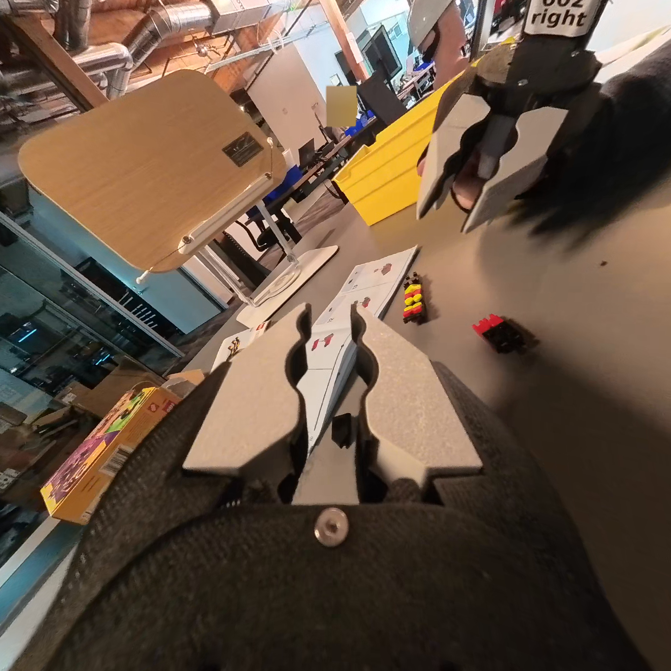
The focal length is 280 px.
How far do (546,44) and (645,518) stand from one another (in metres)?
0.287

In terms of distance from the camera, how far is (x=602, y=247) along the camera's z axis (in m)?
0.188

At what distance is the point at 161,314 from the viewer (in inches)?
174.81

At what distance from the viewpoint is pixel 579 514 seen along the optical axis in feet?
0.352

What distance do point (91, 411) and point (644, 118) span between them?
2.982 metres

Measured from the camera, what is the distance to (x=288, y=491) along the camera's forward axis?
192 millimetres

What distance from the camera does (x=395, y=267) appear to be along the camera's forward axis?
33.9 cm

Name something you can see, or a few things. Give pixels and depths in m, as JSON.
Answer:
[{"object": "open instruction booklet", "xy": [377, 279], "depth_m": 0.342}, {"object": "table", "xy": [581, 399], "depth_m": 0.134}]

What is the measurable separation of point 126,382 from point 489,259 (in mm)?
2876

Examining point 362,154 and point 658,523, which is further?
point 362,154

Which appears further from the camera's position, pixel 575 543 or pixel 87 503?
pixel 87 503

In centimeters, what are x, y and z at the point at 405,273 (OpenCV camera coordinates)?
(7.9, -7.0, 31.8)

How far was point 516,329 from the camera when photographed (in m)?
0.169

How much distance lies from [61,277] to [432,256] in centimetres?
520.4

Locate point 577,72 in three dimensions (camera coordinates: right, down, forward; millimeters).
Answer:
(157, -171, 183)

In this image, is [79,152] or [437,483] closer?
[437,483]

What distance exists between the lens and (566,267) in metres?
0.193

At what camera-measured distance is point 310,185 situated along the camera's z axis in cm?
242.0
